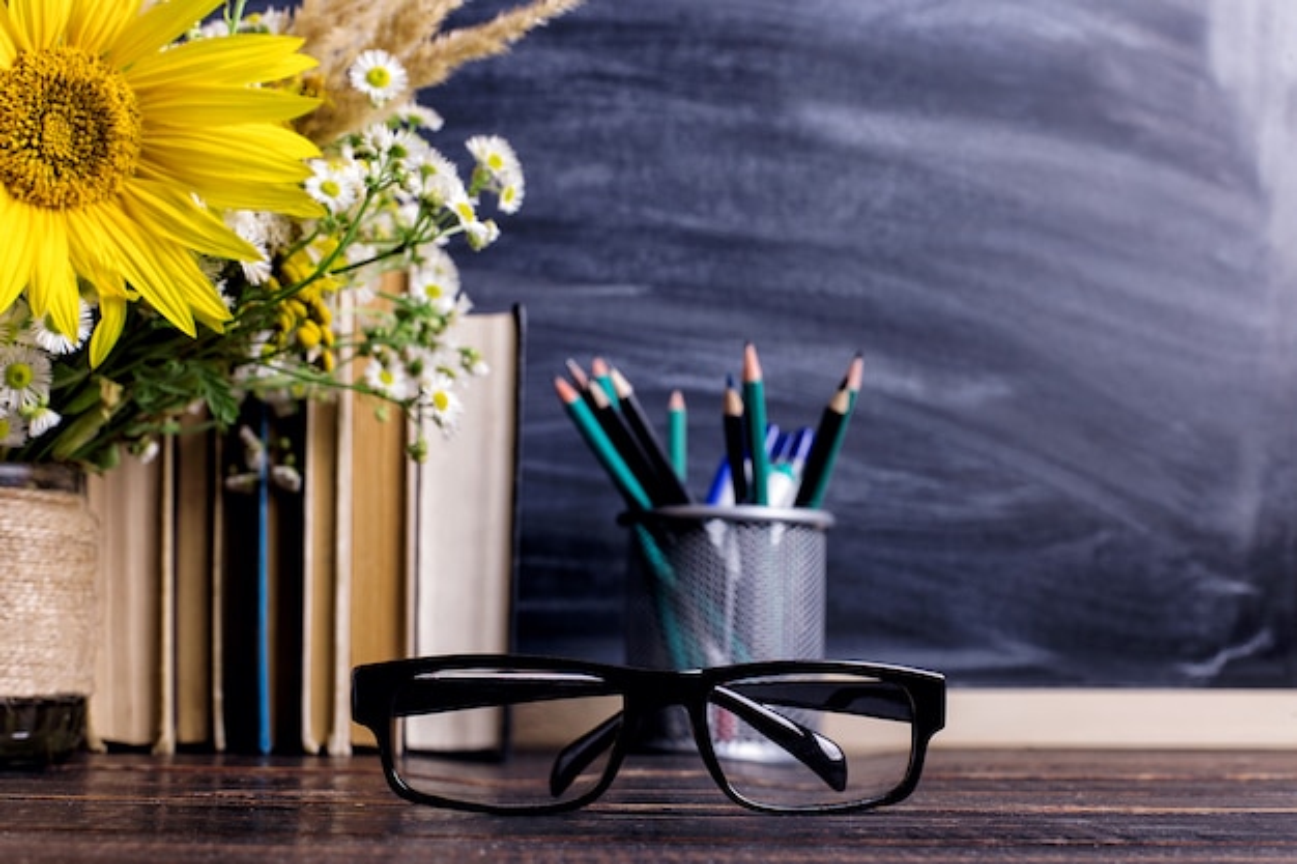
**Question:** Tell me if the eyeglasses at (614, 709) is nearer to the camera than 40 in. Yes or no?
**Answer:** Yes

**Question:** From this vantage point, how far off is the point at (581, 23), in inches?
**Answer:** 30.7 in

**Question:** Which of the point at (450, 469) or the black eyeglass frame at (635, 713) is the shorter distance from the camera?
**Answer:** The black eyeglass frame at (635, 713)

